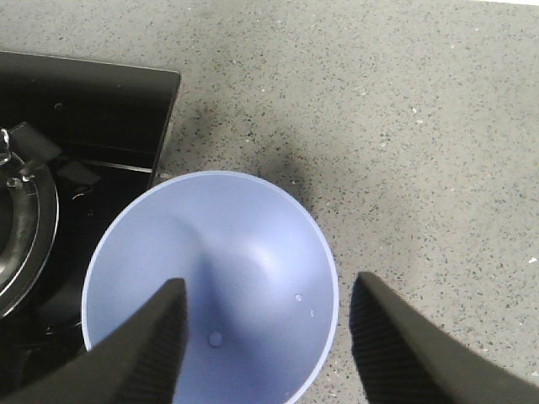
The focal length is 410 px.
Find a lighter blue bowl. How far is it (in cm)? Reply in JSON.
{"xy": [249, 252], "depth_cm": 30.3}
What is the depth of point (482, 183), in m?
0.32
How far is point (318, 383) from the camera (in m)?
0.28
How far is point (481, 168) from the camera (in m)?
0.32
